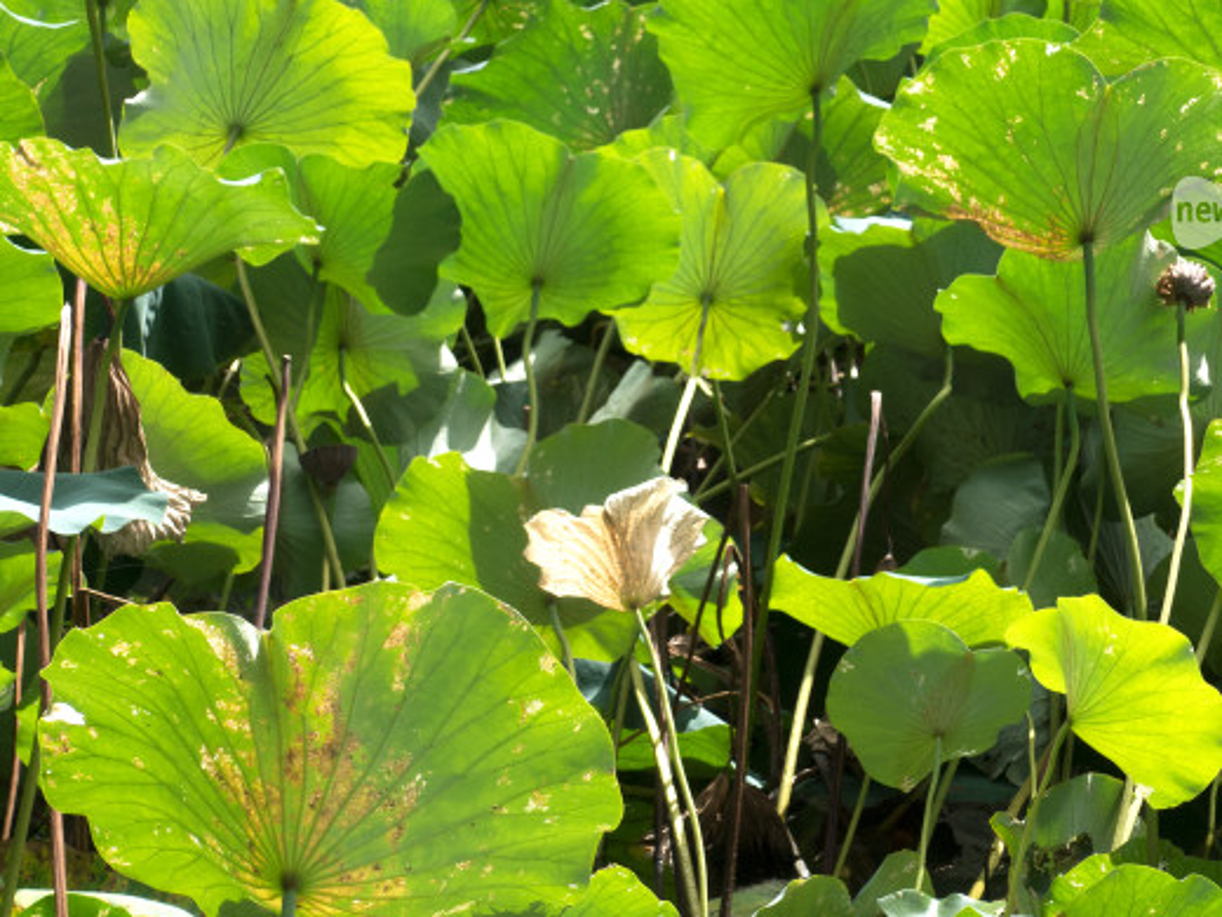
**The point at x=125, y=238 and the point at x=1164, y=360: which is further from the camera?**
The point at x=1164, y=360.

**Please tell me the depth of the lotus stem at x=795, y=415 as seen from the camera. (in meters)**
About 2.85m.

**How far does the point at x=464, y=556 lie from the point of view of this shot, in meters?**
About 2.72m.

**What's the camera's distance to the point at x=1082, y=711, in meters?**
About 2.59m.

**So how far is the point at x=1164, y=360 from the lotus stem at x=795, y=415, in meters?**
About 0.47m.

